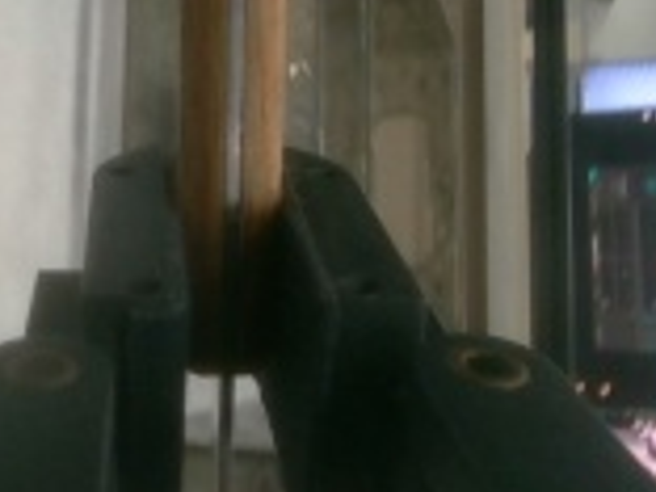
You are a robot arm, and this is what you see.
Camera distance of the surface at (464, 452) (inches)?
2.6 inches
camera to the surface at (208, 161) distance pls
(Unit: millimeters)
89 millimeters
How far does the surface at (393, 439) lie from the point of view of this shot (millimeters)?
80 millimeters
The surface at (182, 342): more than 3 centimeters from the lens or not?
Yes
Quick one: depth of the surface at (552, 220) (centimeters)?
125.0 centimeters
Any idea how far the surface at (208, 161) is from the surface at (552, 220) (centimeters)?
119.7 centimeters
